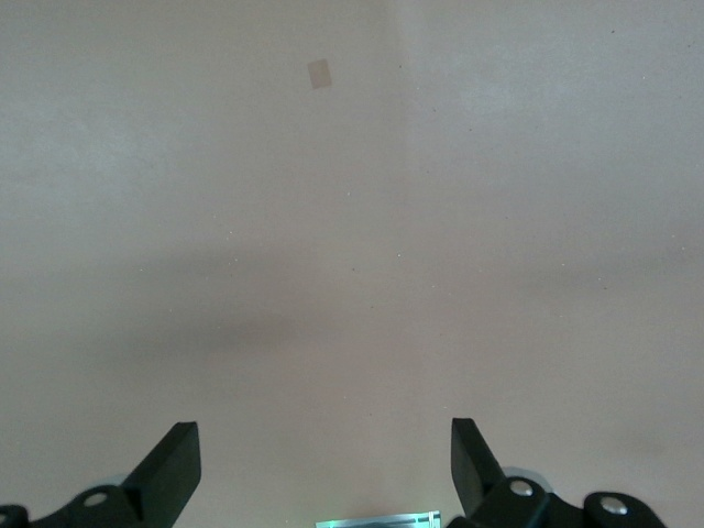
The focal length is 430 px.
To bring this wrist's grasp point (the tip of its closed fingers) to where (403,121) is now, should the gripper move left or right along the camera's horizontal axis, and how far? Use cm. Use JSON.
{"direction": "right", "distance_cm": 6.8}

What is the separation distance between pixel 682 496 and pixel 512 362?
0.364 metres

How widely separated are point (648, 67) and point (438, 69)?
0.819ft

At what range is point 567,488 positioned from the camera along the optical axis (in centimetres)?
64.9

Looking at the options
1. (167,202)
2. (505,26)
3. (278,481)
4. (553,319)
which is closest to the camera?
(505,26)

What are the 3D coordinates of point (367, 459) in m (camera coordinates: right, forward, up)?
(0.019, 0.632, -0.283)

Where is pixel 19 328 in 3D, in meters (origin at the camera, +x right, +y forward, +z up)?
(-0.459, 0.577, -0.081)

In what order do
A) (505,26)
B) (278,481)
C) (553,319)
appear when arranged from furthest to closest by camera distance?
(278,481)
(553,319)
(505,26)

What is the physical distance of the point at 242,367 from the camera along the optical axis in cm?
59.3

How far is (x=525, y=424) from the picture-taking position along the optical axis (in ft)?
2.032

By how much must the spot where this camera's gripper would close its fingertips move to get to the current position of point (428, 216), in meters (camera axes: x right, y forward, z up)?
(0.103, 0.377, 0.129)

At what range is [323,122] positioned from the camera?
51.3cm

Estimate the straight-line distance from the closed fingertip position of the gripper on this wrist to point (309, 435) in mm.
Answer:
494

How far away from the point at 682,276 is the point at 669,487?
13.34 inches

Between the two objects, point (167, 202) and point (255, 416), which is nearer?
point (167, 202)

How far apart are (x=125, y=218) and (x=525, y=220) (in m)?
0.510

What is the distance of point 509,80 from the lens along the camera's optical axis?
1.649 feet

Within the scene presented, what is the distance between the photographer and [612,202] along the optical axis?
0.539 metres

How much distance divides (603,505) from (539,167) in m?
0.498

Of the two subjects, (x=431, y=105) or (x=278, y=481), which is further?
(x=278, y=481)

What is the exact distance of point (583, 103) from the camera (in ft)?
1.672

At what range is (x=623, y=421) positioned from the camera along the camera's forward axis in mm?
619

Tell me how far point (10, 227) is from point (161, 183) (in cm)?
20.8

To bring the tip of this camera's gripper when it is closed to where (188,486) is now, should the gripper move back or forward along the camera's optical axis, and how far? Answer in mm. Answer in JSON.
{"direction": "back", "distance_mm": 25}

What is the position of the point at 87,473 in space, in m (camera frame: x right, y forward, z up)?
(-0.402, 0.633, -0.307)

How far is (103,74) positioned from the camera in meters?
0.499

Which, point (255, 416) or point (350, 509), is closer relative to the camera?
point (255, 416)
